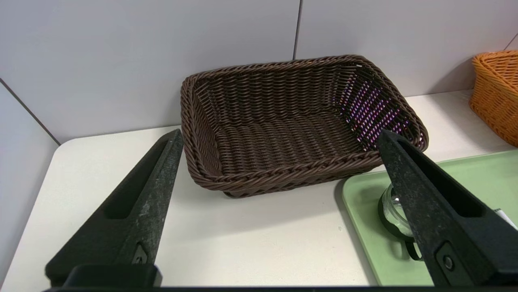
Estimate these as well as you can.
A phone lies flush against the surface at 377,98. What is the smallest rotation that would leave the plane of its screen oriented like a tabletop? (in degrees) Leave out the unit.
78
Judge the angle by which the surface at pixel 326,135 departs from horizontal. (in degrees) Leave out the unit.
0
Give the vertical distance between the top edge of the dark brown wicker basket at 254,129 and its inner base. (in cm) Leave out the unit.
9.5
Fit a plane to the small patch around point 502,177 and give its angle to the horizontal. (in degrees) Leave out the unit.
1
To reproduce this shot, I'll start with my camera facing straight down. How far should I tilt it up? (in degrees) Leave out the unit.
39
